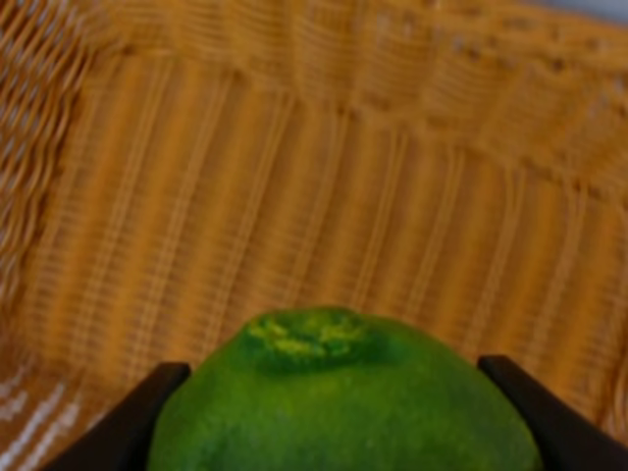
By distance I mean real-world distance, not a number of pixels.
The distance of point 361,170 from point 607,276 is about 11 cm.
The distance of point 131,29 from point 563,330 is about 20 cm.
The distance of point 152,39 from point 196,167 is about 5 cm.
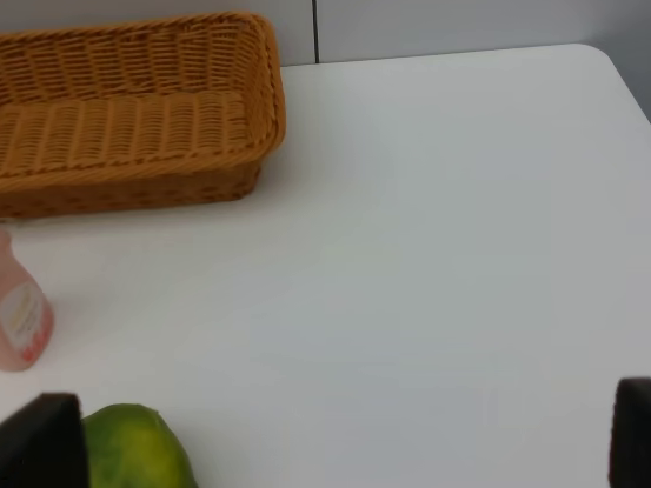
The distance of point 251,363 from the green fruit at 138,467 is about 12 cm.
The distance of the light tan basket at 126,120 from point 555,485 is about 44 cm.
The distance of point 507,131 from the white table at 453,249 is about 15 cm.
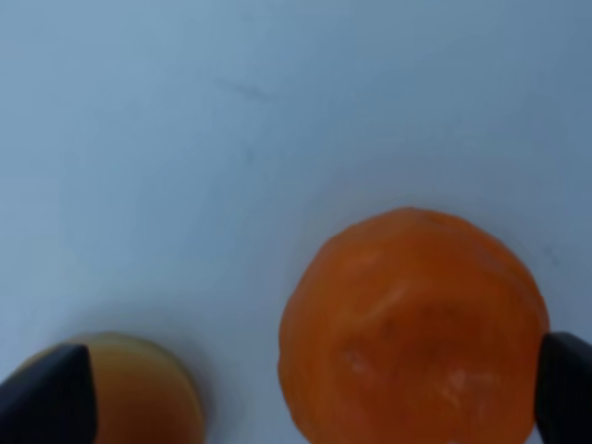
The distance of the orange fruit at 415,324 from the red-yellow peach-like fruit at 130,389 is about 8 cm.
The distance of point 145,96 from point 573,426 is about 13 cm.
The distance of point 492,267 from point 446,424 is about 4 cm.
